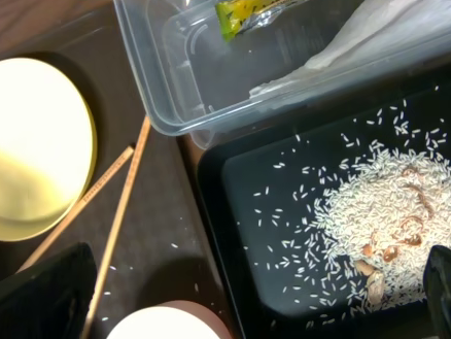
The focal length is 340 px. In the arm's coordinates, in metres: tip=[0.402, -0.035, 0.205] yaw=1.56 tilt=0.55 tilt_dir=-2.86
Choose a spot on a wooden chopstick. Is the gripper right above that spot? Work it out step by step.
Wooden chopstick: at (127, 154)
Going straight down, the gripper lands at: (298, 213)
Gap right in the picture ≈ -0.170 m
Gap up in the picture ≈ 0.055 m
Picture right, in the arm's axes = (cos(yaw), sin(yaw)) = (cos(1.56), sin(1.56)) = (0.011, 1.000)
Picture up, in the arm's axes = (-sin(yaw), cos(yaw)) = (-1.000, 0.011)
Move = gap right × picture right + gap up × picture up = -0.170 × (0.011, 1.000) + 0.055 × (-1.000, 0.011) = (-0.057, -0.169) m
Target = tip + move = (0.402, -0.035) + (-0.057, -0.169) = (0.345, -0.204) m
Length of the move = √((-0.057)² + (-0.169)²) = 0.178 m
Lined up (within 0.02 m)? 0.178 ≥ 0.02, so no
